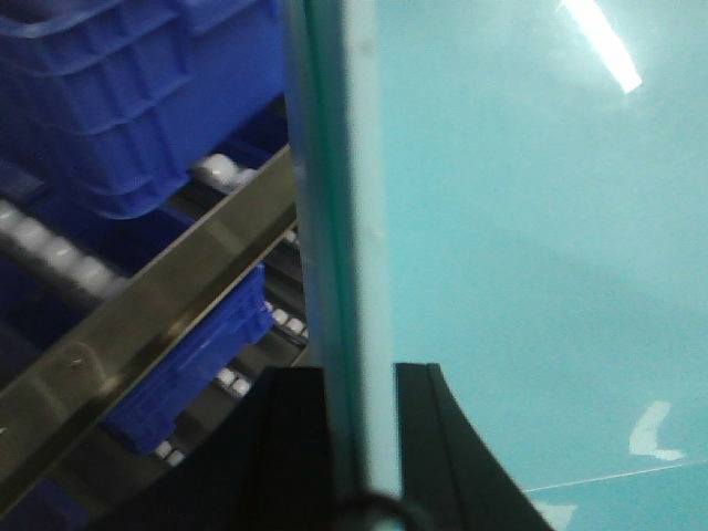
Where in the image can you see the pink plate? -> no pink plate in this image
